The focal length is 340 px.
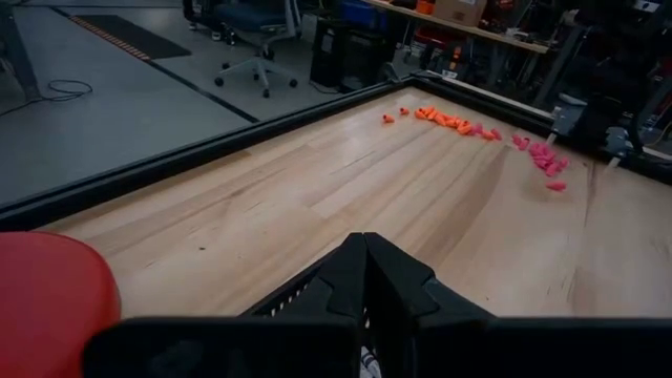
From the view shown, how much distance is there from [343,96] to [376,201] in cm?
27.8

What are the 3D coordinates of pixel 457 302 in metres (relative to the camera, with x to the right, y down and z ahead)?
(0.022, 0.020, 0.063)

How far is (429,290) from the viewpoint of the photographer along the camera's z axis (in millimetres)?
68

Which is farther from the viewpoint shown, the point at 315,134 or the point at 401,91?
the point at 401,91

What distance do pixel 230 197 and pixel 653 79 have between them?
0.671m

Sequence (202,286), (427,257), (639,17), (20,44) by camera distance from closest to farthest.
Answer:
(202,286)
(427,257)
(639,17)
(20,44)

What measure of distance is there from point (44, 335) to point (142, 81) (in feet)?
8.941

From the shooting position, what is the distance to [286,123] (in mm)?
483

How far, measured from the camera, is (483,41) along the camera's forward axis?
2669 mm

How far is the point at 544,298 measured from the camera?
1.021 feet

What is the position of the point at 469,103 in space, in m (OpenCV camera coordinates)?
(0.280, -0.190, 0.724)

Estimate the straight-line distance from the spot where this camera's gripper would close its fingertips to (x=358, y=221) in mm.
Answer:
246

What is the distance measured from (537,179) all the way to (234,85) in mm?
2580

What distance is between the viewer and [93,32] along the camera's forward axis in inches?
122.51

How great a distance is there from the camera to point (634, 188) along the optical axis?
539 millimetres

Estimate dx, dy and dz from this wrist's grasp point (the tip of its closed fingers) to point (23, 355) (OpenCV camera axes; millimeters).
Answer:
(-175, 66, 67)

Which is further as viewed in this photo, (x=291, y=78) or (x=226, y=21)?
(x=291, y=78)

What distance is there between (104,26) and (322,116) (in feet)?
12.702

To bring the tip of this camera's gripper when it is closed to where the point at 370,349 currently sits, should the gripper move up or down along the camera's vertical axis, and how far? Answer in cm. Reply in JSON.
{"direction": "down", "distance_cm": 9.0}

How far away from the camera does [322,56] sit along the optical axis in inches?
116.00

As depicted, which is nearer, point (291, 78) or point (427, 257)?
point (427, 257)

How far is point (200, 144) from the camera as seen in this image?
15.26 inches

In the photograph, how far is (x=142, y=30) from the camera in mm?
3393

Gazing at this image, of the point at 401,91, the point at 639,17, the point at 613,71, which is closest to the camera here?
the point at 639,17

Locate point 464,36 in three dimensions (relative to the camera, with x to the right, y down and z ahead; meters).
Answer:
(0.976, -1.208, 2.617)

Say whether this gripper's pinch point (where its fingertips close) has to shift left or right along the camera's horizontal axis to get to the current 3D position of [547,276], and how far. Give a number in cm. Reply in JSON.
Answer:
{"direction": "right", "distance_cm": 19.9}

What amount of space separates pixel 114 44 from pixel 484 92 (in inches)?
131.80
